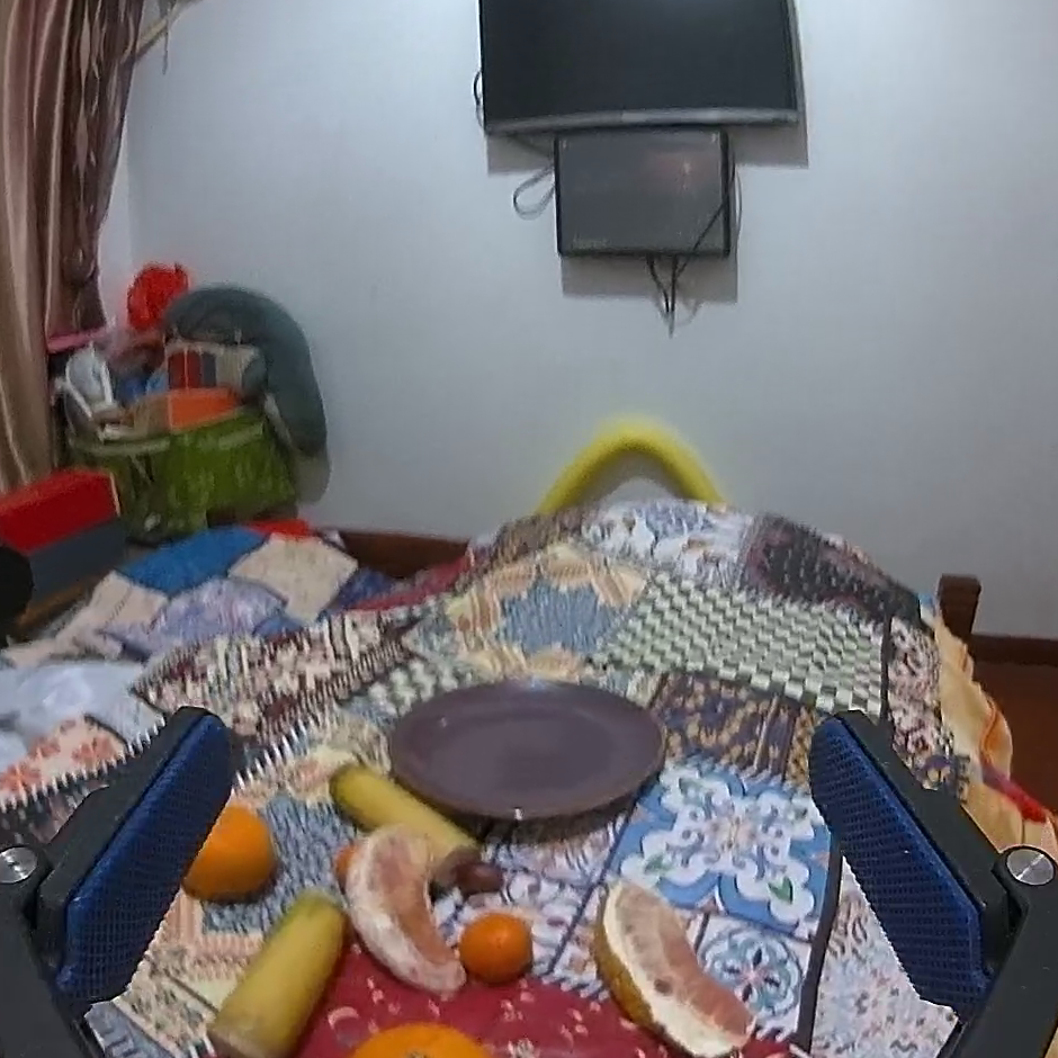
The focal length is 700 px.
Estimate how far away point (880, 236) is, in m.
1.302
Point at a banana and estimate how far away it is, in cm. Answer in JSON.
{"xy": [397, 808], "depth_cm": 39.6}
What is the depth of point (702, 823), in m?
0.397
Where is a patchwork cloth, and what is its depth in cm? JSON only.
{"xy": [741, 648], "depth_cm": 62.7}
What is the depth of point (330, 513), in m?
2.047
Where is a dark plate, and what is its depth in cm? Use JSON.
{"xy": [527, 750], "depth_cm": 48.8}
